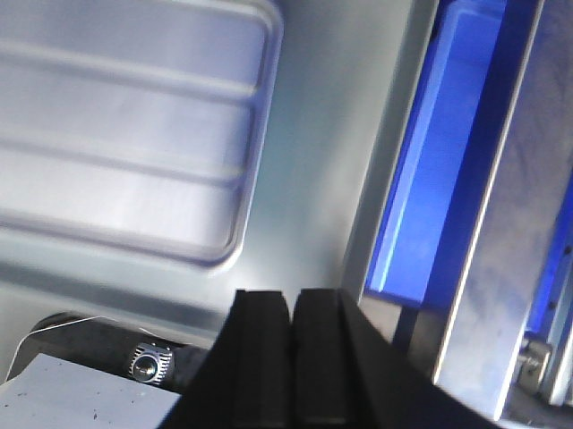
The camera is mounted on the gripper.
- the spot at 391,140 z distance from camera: 24.0 cm
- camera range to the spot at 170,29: 24.4 cm
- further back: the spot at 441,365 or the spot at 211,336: the spot at 211,336
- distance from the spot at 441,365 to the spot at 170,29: 21.6 cm
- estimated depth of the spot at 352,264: 23.1 cm
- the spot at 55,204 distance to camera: 24.5 cm
